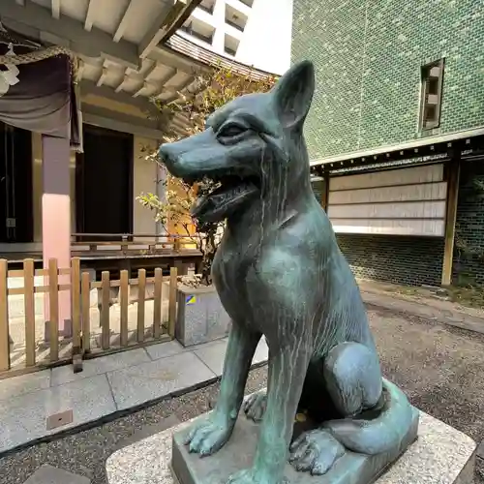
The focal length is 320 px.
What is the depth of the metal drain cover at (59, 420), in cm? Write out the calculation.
Edges: (46, 424), (73, 415)
Actual span ≈ 23.5 cm
Span in pixels = √((73 - 46)² + (424 - 415)²) = 28 px
Depth = focal length · actual span / span in pixels = 320 · 23.5 / 28 = 268.6 cm
